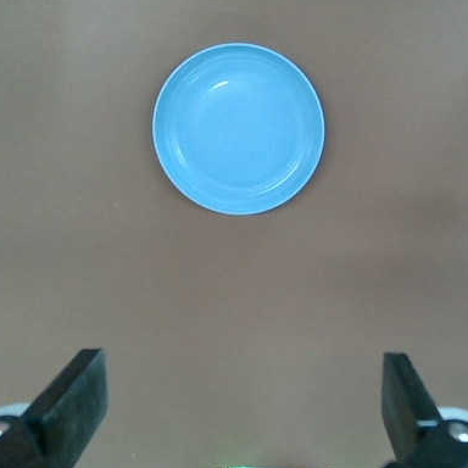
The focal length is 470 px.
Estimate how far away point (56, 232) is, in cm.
59.5
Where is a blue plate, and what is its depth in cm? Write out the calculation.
Location: (237, 122)
Edge pixels: (152, 128), (323, 128)
Size in the image = 323 - 152 = 171 px
Actual size ~ 19.9 cm
Distance from the camera = focal length * actual size / size in the image = 470 * 19.9 / 171 = 54.7 cm
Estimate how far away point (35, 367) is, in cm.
63.8
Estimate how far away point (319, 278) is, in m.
0.611
